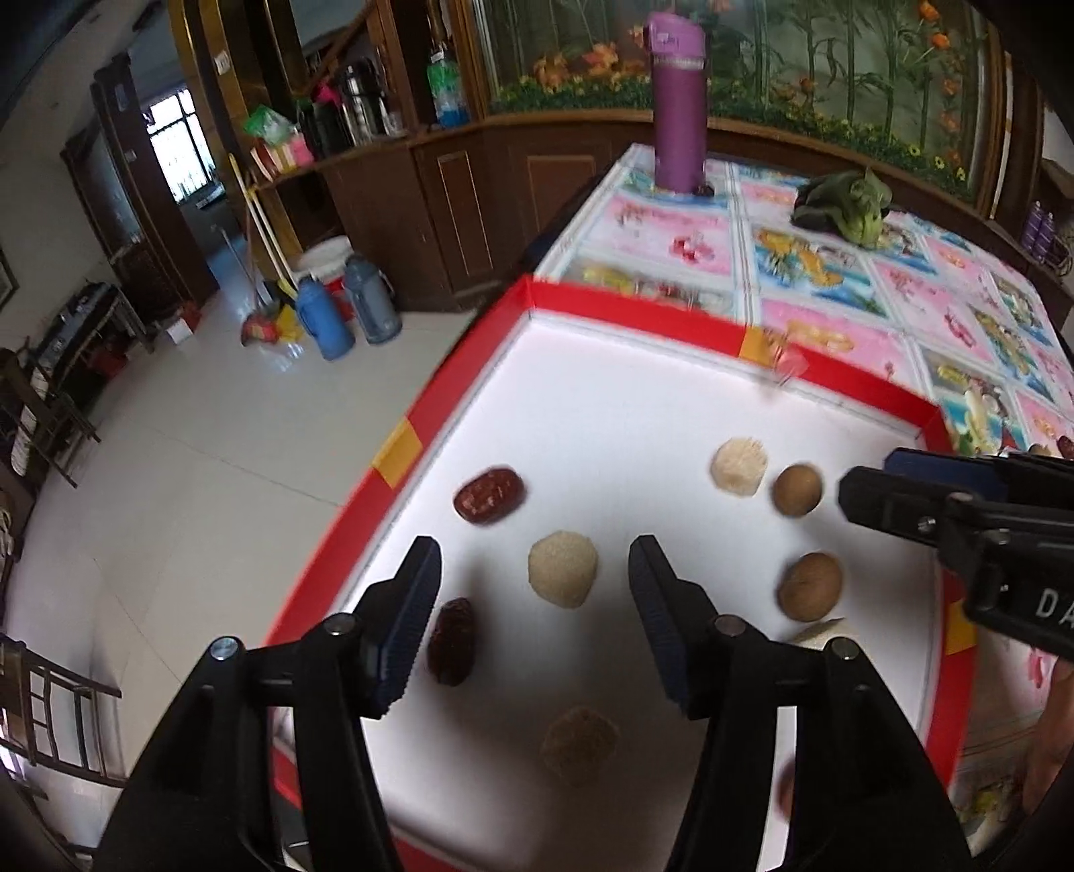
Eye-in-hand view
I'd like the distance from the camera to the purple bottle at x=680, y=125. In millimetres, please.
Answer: Roughly 323 millimetres.
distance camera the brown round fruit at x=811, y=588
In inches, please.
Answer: The depth is 4.3 inches.
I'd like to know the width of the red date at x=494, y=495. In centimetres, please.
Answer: 1.8 centimetres
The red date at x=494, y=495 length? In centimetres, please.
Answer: Approximately 2.7 centimetres.
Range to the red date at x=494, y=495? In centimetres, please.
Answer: Its depth is about 15.2 centimetres.
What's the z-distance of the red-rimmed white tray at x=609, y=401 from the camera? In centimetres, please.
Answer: Roughly 19.3 centimetres.
